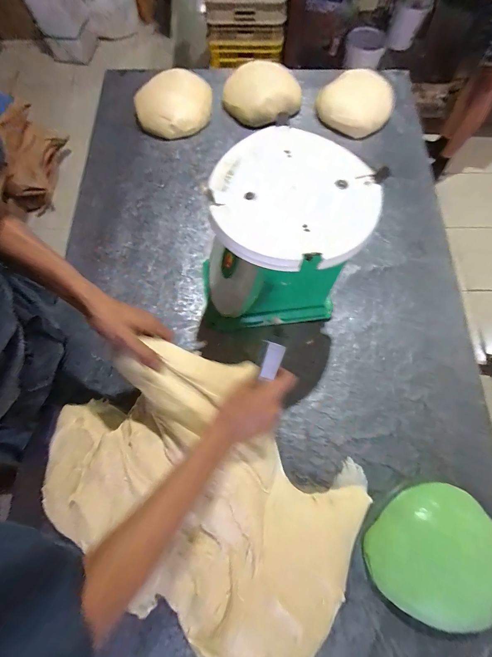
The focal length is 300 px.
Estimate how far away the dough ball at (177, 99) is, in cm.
77.5
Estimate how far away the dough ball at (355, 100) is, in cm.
81.8
